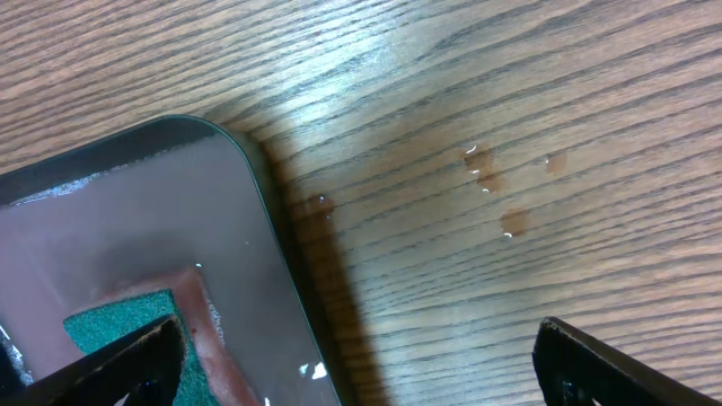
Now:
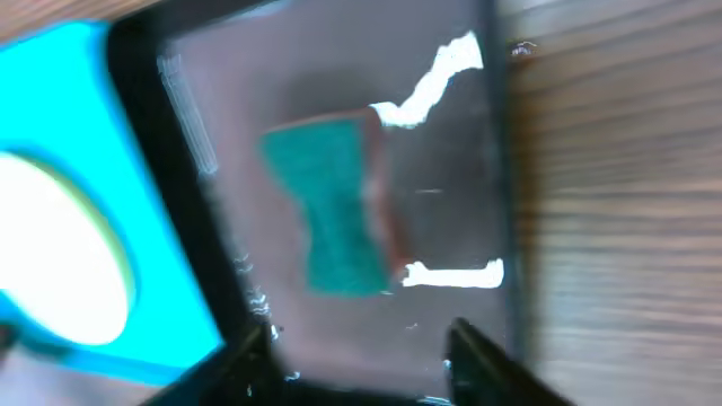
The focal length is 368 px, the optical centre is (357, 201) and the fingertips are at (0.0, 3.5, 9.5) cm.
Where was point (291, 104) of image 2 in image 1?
[108, 271]
